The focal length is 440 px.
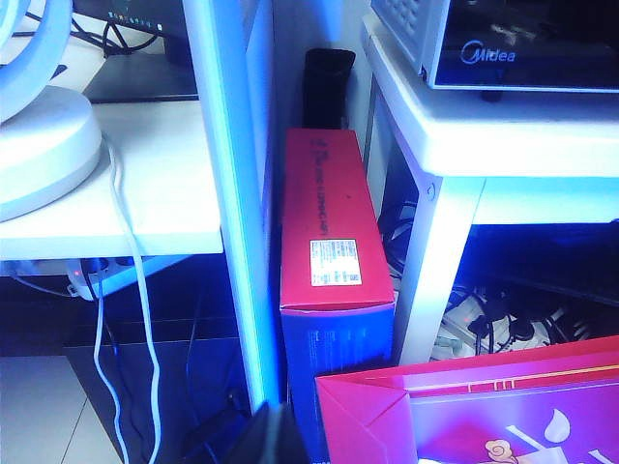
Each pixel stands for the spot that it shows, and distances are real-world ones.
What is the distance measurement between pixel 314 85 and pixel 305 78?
2.6cm

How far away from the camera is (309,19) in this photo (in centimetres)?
87.5

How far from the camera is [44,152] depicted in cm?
31.5

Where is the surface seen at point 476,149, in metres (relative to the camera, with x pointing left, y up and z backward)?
(-0.103, 0.055, -0.287)

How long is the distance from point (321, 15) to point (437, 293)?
2.297 ft

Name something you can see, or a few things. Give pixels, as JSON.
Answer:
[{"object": "red carton", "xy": [330, 217]}]

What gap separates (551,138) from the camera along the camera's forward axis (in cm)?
28.3

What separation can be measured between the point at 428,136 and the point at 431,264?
0.382 feet

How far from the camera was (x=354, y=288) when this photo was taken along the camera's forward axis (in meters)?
0.391

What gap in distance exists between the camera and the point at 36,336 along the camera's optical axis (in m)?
1.067

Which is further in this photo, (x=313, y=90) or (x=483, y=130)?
(x=313, y=90)

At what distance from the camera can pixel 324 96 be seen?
886 millimetres

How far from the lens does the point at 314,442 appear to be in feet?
1.654

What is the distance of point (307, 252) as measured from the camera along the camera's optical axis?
17.01 inches

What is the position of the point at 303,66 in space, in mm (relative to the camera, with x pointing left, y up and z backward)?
(30, 347, -915)

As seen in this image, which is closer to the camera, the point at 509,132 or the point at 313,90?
the point at 509,132

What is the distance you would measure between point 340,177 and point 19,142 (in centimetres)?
33.3
